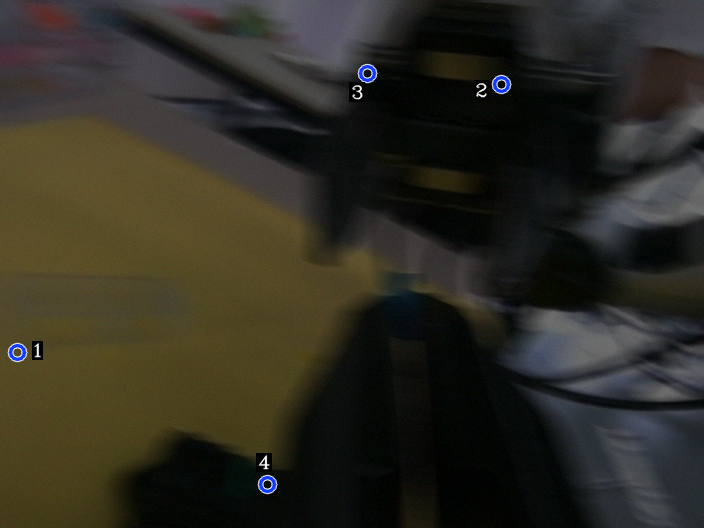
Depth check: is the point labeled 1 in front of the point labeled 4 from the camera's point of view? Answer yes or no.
No.
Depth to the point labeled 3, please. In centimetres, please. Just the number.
16.2
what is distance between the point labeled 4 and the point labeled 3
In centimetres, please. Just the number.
17.2
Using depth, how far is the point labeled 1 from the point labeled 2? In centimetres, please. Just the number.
26.2
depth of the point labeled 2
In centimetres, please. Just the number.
15.2
